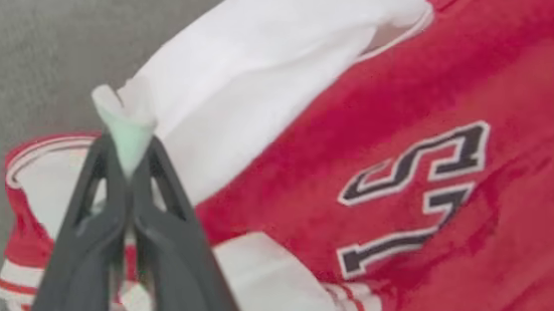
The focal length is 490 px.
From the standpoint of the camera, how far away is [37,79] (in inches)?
8.46

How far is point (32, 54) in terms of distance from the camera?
8.48 inches

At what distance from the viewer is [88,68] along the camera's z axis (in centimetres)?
22.2

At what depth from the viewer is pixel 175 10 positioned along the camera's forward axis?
0.24 m

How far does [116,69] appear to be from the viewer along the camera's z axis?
225 mm

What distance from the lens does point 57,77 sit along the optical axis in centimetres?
21.8
